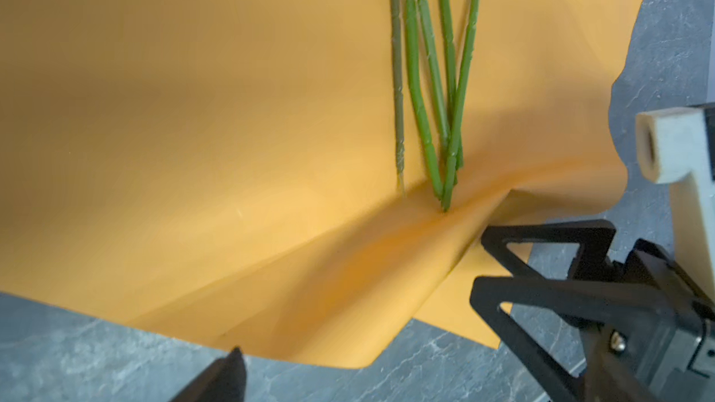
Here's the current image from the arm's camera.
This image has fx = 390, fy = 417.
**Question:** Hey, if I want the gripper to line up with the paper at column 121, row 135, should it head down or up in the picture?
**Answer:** up

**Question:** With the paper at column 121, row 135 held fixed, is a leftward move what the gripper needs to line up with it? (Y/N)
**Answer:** Y

